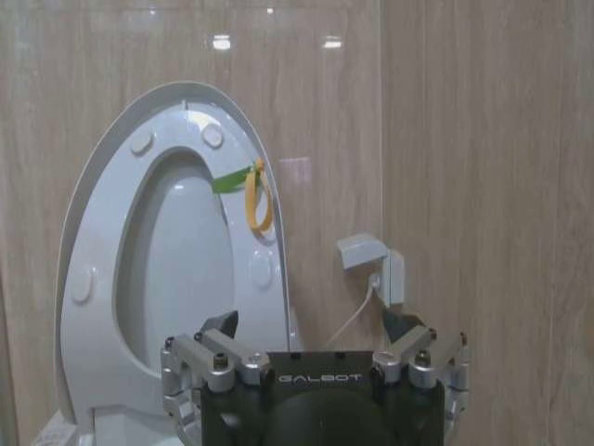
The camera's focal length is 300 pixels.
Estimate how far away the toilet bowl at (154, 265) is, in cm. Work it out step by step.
Physical span ~ 40.0 cm
Opposite edges: (58, 275), (284, 252)
Span in pixels = sqrt((284 - 58)**2 + (275 - 252)**2) = 227 px
Depth = focal length * physical span / span in pixels = 300 * 40.0 / 227 = 52.9 cm
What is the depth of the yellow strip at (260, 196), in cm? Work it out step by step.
Physical span ~ 4.6 cm
Opposite edges: (245, 196), (271, 196)
Span in pixels = 271 - 245 = 26 px
Depth = focal length * physical span / span in pixels = 300 * 4.6 / 26 = 53.1 cm
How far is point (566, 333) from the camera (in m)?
0.307
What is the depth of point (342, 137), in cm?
85.6
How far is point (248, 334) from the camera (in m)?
0.495
